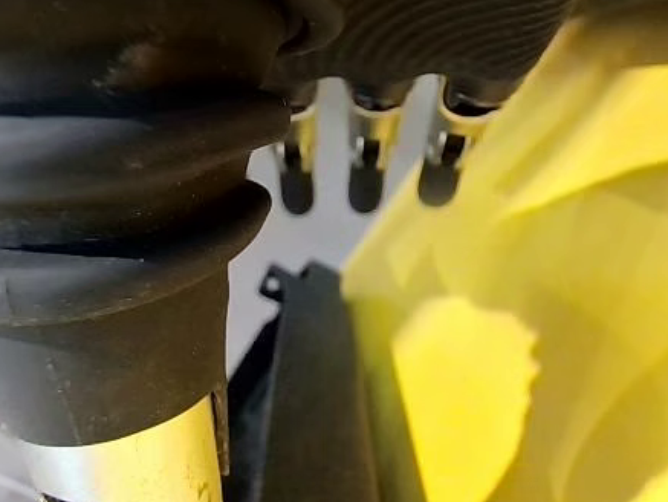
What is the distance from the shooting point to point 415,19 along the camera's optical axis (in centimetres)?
7.7

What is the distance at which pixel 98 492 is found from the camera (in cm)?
7.5

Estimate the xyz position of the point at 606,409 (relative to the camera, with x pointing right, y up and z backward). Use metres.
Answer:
(0.088, -0.052, -0.155)

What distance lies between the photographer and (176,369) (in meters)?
0.072

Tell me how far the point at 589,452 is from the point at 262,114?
0.506 ft

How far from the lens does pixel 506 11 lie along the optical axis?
0.076m

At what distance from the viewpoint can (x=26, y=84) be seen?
0.043 metres

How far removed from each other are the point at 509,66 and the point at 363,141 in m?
0.067

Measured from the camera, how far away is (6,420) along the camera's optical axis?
0.227 feet

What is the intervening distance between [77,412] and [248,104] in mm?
52

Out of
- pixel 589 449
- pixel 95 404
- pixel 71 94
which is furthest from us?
pixel 589 449

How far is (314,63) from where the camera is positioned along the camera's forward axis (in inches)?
3.53

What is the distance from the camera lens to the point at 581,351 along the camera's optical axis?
171 mm

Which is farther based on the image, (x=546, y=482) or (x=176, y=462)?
(x=546, y=482)

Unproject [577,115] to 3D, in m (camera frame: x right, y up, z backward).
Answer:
(0.110, 0.061, -0.218)

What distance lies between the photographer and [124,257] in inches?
2.16

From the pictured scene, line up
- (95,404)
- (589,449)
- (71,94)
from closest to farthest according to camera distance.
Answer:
(71,94)
(95,404)
(589,449)

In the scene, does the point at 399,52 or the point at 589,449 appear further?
the point at 589,449

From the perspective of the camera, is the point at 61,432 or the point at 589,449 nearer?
the point at 61,432

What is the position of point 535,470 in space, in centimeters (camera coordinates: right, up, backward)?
(7.1, -7.7, -16.6)

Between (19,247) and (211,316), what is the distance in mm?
30

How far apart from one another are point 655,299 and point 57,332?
0.569 feet

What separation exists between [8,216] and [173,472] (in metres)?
0.053
